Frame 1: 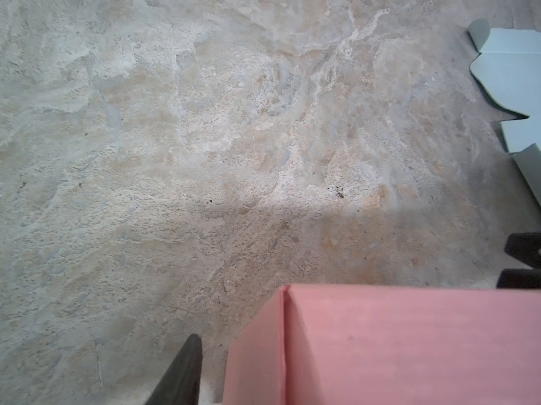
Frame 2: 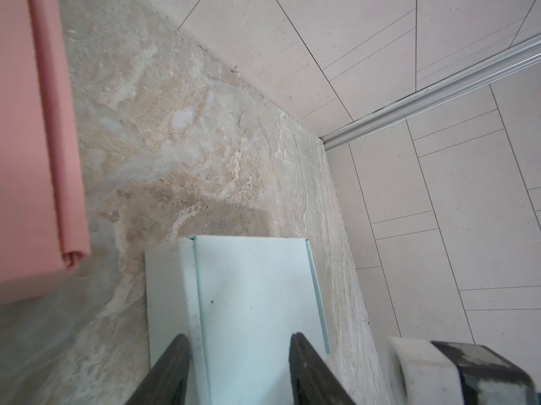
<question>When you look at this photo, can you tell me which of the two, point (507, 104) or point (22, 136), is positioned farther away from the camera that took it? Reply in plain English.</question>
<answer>Point (507, 104) is farther.</answer>
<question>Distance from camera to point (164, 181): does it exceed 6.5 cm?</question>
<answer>Yes</answer>
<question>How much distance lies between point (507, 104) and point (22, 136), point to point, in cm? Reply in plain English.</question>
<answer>I get 69.6 cm.</answer>
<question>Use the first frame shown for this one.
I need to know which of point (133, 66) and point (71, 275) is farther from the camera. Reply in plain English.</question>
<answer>That would be point (133, 66).</answer>
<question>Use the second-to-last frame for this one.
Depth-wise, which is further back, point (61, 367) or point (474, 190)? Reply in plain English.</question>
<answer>Point (474, 190), it's more distant.</answer>
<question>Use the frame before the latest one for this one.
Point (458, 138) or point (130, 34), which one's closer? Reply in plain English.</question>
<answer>Point (130, 34), it seems.</answer>
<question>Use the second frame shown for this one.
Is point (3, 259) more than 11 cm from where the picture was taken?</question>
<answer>No</answer>
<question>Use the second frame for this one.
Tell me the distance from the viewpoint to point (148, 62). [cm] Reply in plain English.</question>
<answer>It's about 16.9 cm away.</answer>
